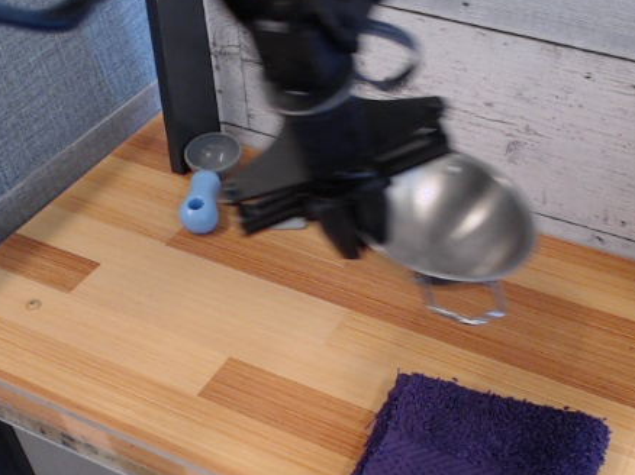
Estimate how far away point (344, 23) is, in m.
0.309
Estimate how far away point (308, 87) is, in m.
0.333
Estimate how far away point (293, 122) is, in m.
0.345
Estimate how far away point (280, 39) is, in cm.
31.5
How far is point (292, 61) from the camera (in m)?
0.323
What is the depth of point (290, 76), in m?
0.330
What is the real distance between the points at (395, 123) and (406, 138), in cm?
2.0
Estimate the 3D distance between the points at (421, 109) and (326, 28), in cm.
7.5
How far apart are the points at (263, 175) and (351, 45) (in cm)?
7.7
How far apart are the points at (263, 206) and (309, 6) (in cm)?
10.7
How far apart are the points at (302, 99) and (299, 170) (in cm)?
4.7
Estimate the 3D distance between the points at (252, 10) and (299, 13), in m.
0.018
